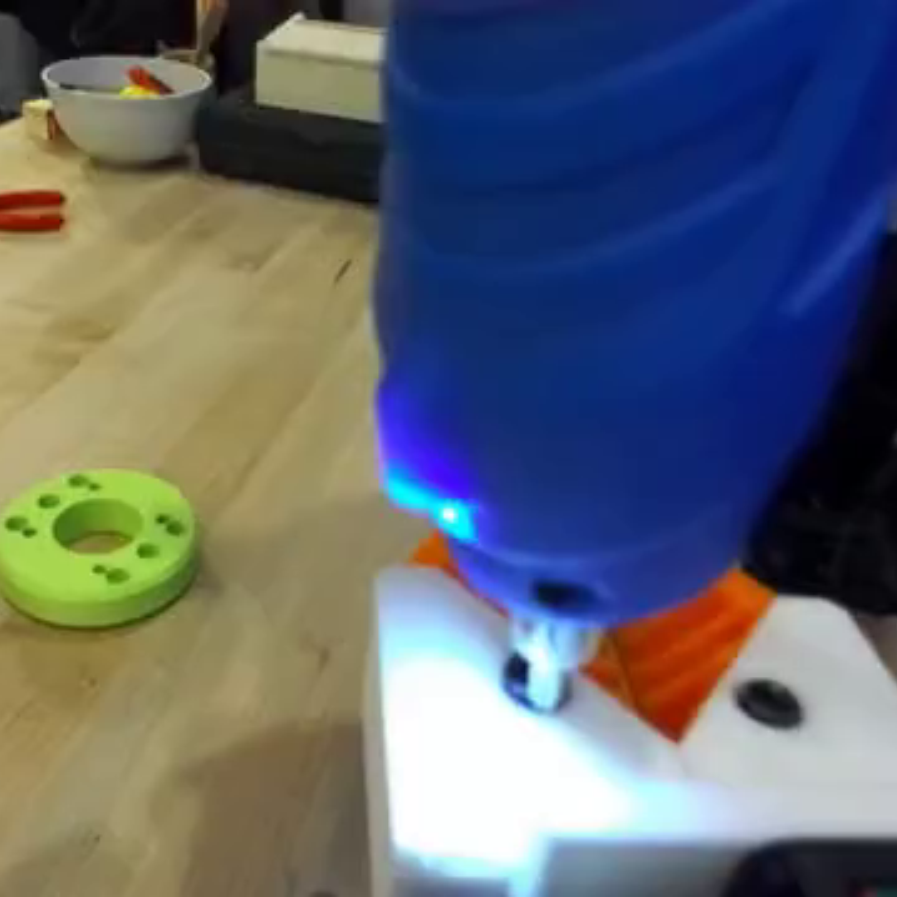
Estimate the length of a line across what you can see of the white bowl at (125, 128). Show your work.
True size ≈ 12.2 cm
Opposite edges: (56, 109), (195, 109)
Size in pixels = 195 − 56 = 139 px
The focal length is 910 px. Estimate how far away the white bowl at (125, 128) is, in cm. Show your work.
Depth = focal length × true size ÷ size in pixels = 910 × 12.2 ÷ 139 = 79.9 cm
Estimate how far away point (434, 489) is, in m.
0.09
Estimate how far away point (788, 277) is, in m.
0.09
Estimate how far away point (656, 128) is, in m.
0.08
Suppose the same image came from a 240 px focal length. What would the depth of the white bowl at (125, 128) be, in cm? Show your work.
Depth = focal length × true size ÷ size in pixels = 240 × 12.2 ÷ 139 = 21.1 cm
